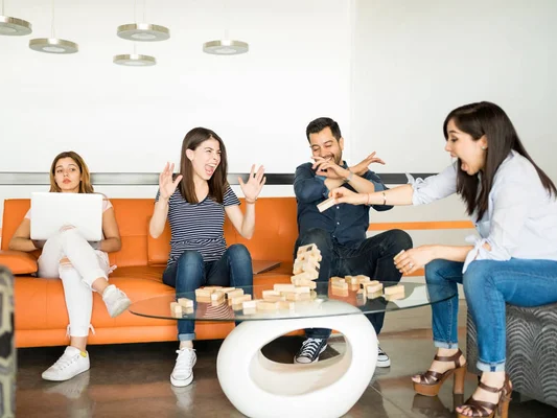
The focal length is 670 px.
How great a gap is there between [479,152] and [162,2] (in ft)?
13.1

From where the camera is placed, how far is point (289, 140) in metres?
5.88

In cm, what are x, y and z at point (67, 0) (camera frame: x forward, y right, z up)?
(540, -170, 168)

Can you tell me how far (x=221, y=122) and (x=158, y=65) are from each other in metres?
0.70

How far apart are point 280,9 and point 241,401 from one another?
4.35 metres

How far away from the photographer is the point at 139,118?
218 inches

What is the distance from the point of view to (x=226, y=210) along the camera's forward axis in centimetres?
318

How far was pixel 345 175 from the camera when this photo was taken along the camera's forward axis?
3040mm

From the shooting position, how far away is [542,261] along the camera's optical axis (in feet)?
7.18

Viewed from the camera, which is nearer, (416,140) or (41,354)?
(41,354)

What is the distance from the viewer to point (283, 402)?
2.11 metres

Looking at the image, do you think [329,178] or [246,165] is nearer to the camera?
[329,178]

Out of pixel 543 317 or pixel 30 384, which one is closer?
pixel 543 317

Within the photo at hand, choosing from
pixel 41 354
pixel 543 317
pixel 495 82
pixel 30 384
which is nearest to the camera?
pixel 543 317

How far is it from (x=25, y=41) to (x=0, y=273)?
14.3 ft

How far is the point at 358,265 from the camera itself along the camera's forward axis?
3.02 meters

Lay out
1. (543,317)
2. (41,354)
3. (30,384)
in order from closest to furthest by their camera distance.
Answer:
(543,317) < (30,384) < (41,354)

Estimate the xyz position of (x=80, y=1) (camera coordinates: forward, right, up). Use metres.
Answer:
(5.42, -1.60, 1.68)

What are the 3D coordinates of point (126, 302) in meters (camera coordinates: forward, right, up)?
(2.57, -0.58, -0.36)

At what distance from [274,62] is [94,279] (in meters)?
3.55

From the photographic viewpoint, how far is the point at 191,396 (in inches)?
96.1

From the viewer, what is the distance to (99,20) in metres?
5.46

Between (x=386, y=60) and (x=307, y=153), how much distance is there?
3.40 feet
